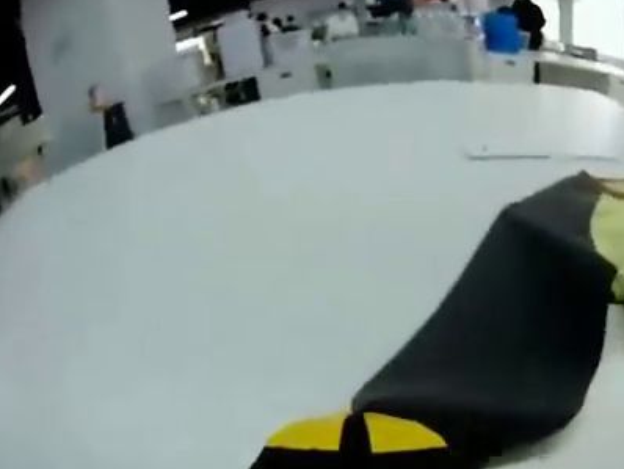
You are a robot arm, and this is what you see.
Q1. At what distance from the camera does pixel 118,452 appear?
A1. 16.9 centimeters.

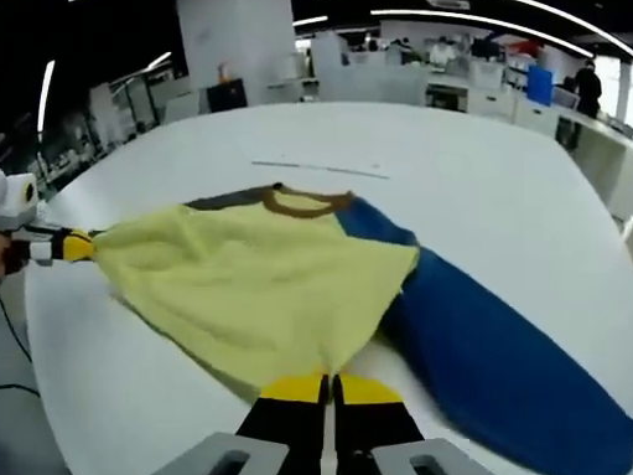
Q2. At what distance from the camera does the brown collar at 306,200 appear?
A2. 35.7 centimeters.

